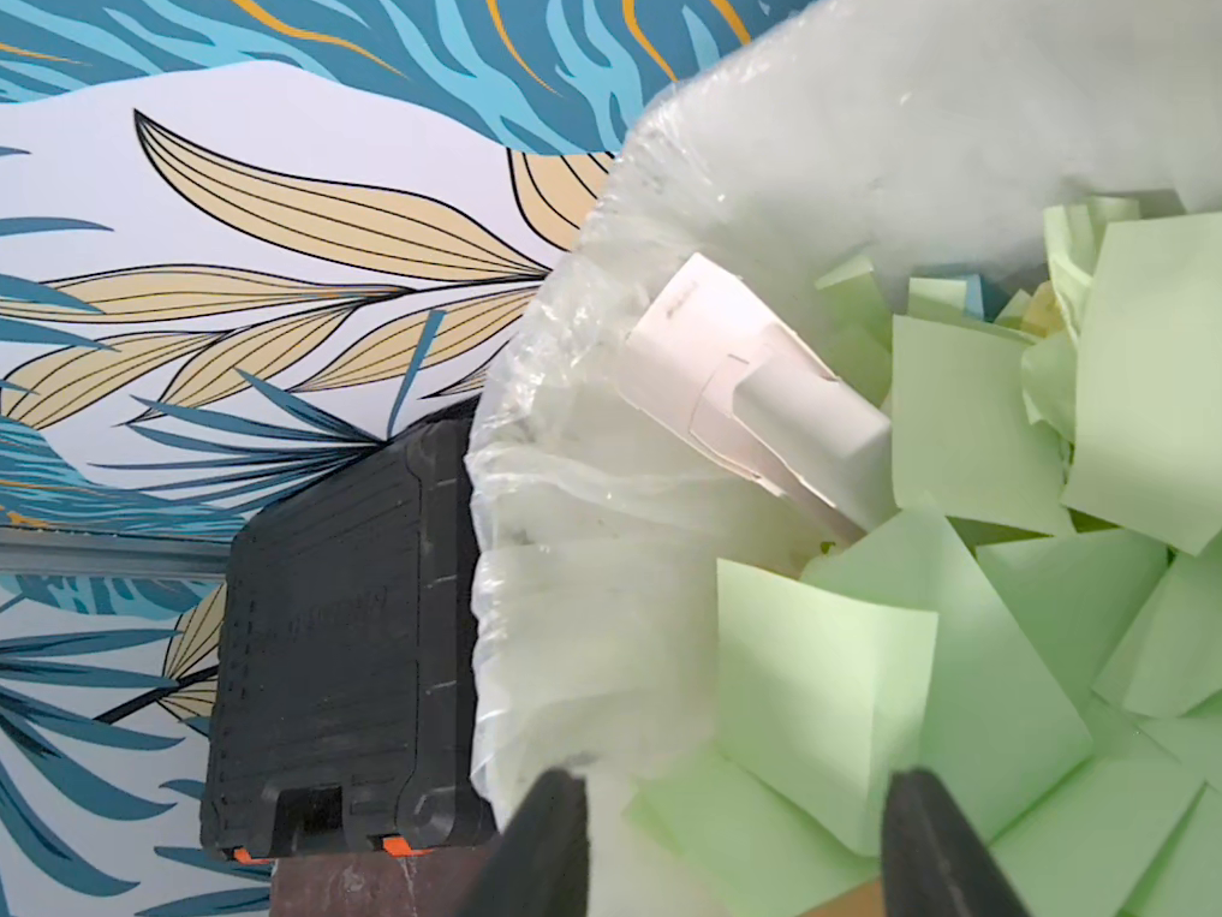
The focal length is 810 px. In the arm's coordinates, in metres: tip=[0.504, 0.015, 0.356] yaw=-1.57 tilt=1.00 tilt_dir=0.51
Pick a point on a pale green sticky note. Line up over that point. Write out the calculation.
Pale green sticky note: at (826, 662)
Where the gripper would land: (1065, 746)
Offset right in the picture ~ -0.044 m
Offset up in the picture ~ 0.017 m
Picture right, in the arm's axes = (cos(yaw), sin(yaw)) = (cos(-1.57), sin(-1.57)) = (0.001, -1.000)
Picture up, in the arm's axes = (-sin(yaw), cos(yaw)) = (1.000, 0.001)
Move = offset right * picture right + offset up * picture up = -0.044 * (0.001, -1.000) + 0.017 * (1.000, 0.001) = (0.017, 0.044) m
Target = tip + move = (0.504, 0.015) + (0.017, 0.044) = (0.521, 0.059) m
Length of the move = sqrt(0.017**2 + 0.044**2) = 0.047 m
Lined up to begin with (within 0.02 m)? 0.047 >= 0.02, so no
